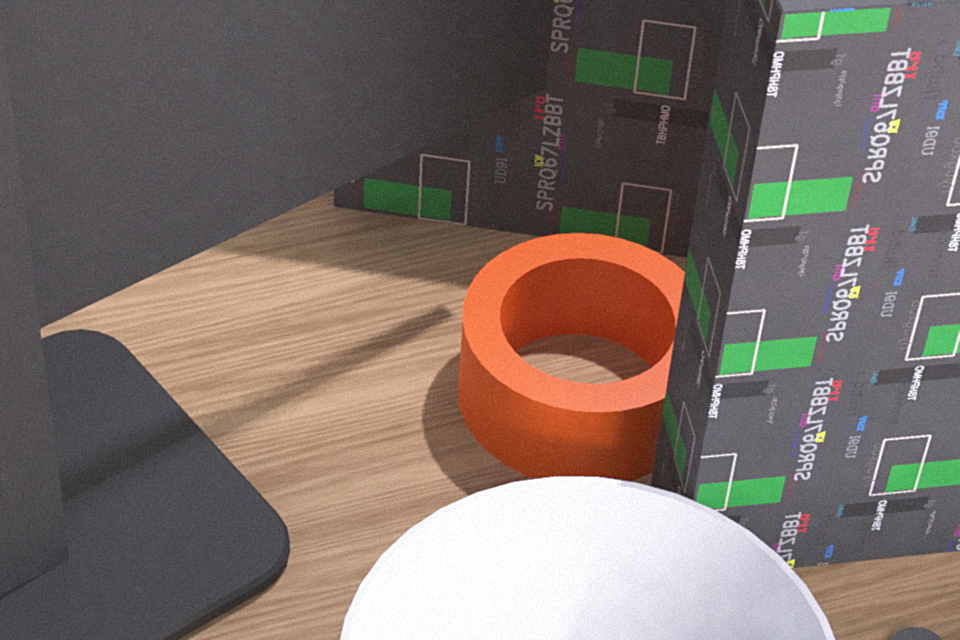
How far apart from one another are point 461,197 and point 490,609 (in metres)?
0.24

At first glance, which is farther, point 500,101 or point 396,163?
point 396,163

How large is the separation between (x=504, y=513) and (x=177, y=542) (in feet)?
0.45

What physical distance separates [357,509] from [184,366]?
0.369 ft

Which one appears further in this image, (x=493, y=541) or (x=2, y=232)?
(x=493, y=541)

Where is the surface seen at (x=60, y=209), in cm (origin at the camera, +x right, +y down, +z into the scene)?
(-15.4, -4.0, 82.2)

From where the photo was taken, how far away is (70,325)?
101.3 cm

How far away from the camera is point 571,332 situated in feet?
3.36

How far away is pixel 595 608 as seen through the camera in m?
0.90

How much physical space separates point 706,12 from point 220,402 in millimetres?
271

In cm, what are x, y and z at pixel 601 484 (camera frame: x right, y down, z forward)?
(4.8, 6.5, 89.4)

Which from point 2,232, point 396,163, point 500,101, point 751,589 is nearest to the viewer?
point 2,232

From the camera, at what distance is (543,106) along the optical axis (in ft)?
3.32

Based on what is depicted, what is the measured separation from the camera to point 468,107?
943mm

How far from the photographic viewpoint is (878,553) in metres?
0.94

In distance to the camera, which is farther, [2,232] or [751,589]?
[751,589]

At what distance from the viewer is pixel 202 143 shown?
0.85 metres

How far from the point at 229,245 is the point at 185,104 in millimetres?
229

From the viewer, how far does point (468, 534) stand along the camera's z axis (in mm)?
887

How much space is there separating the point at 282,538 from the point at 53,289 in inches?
5.86

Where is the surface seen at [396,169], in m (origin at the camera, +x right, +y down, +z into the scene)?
(-0.039, -0.071, 1.053)

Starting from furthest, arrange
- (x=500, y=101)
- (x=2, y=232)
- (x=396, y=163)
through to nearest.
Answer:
(x=396, y=163) → (x=500, y=101) → (x=2, y=232)

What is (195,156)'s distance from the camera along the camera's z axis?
0.85 meters
